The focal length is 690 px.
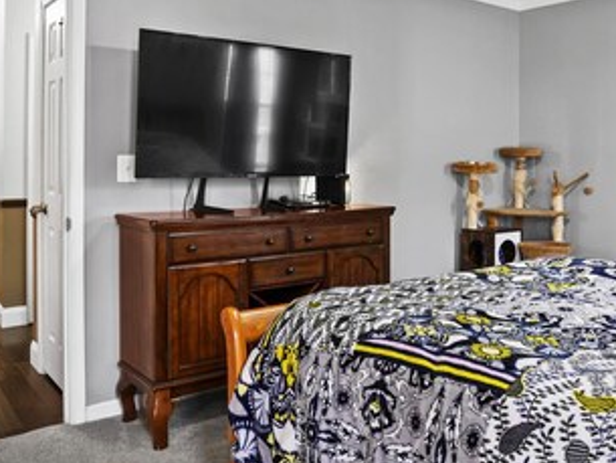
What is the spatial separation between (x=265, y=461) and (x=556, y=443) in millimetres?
1015

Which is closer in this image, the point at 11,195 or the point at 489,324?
the point at 489,324

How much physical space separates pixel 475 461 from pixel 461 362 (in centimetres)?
21

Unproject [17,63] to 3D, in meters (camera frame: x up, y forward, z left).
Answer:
(1.20, 5.24, 2.02)

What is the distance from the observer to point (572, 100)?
4.59m

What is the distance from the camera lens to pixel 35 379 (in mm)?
4204

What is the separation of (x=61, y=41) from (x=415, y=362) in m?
2.88

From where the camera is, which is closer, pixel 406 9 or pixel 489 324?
pixel 489 324

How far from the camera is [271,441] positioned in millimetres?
1975

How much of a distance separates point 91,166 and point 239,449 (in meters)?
1.79

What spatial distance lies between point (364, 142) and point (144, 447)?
210cm

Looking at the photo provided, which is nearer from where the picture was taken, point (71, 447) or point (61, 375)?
point (71, 447)

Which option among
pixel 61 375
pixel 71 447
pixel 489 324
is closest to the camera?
pixel 489 324

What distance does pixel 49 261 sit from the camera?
3967 mm

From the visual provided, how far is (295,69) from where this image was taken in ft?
11.8

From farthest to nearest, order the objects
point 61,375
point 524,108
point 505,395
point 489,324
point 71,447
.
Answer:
point 524,108 → point 61,375 → point 71,447 → point 489,324 → point 505,395

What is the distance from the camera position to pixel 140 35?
3.11 metres

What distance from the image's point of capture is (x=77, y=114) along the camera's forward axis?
3.33m

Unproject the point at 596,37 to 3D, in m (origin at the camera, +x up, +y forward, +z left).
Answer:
(1.33, 4.39, -1.97)

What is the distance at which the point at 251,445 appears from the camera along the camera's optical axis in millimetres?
2061

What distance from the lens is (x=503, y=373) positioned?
1.38 metres

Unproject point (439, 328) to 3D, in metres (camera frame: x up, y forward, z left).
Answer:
(-0.23, 1.65, -0.32)

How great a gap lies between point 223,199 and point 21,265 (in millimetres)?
2301
